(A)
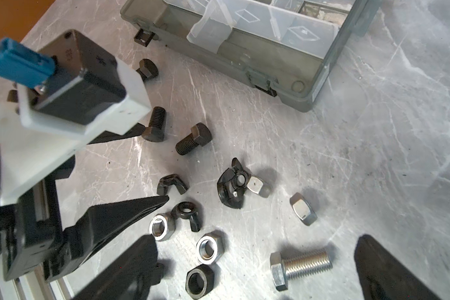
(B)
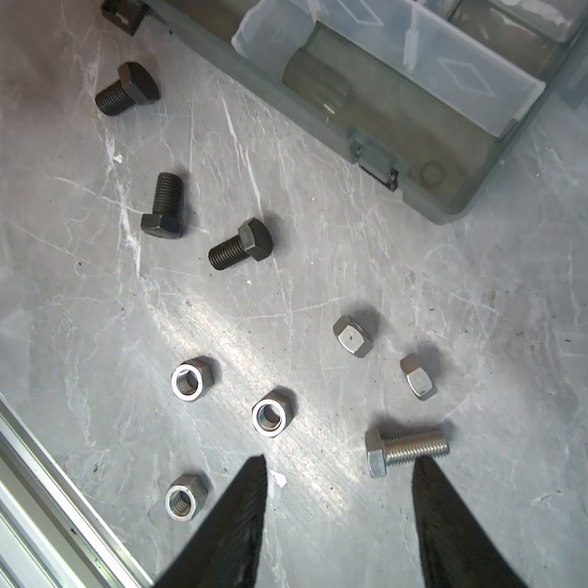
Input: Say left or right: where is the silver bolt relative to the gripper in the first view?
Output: right
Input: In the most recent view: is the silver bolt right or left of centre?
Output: right
